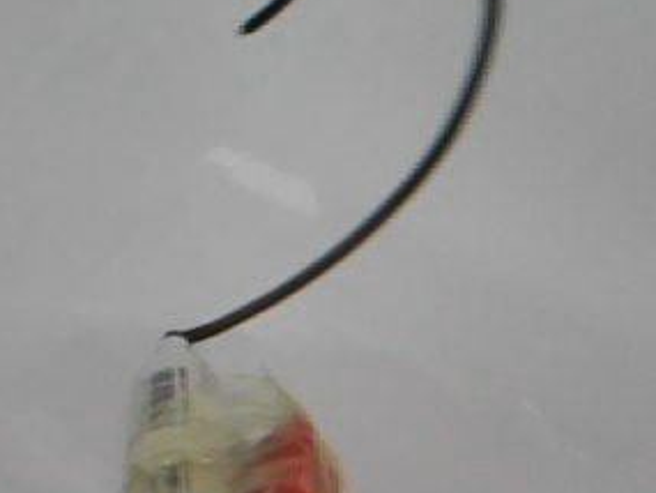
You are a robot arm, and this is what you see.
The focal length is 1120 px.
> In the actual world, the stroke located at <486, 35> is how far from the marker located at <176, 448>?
8.9cm
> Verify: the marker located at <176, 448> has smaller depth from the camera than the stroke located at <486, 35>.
yes
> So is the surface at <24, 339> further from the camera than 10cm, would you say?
yes
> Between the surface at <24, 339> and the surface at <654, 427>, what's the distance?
11.8cm
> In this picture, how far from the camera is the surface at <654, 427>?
16.7cm
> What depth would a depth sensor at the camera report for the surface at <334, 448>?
18.8cm
